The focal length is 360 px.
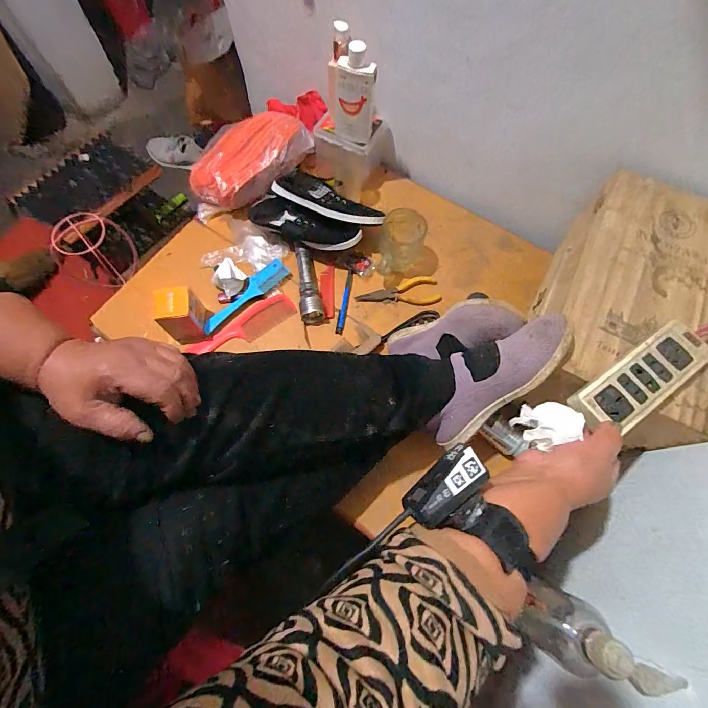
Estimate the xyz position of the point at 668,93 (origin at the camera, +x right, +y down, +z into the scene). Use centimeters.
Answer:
(42.3, -35.0, 48.7)

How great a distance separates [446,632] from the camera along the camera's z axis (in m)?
0.220

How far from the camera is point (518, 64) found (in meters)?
0.534

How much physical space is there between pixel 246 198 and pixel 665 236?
26.66 inches

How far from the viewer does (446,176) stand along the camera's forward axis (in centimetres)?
76.3

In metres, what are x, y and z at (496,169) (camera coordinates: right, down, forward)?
(0.274, -0.354, 0.697)

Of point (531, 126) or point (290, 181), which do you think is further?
point (290, 181)

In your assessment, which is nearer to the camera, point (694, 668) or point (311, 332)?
point (694, 668)

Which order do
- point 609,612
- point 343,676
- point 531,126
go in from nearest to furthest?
point 343,676, point 609,612, point 531,126

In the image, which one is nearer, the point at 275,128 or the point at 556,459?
the point at 556,459

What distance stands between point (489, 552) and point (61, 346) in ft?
1.281

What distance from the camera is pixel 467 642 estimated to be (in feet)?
0.733

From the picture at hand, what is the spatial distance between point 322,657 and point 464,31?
2.418 feet

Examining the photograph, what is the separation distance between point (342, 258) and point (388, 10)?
379mm

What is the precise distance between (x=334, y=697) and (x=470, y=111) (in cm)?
77.0

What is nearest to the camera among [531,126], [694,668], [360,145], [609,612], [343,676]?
[343,676]

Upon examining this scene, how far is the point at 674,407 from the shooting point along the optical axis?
0.412 meters

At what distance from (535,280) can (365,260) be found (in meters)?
0.329

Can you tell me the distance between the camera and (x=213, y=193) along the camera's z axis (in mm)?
696

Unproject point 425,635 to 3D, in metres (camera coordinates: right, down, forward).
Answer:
(0.043, 0.169, 0.219)

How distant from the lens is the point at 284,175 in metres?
0.699

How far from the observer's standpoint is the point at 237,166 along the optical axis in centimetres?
68.1

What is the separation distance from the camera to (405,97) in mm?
646
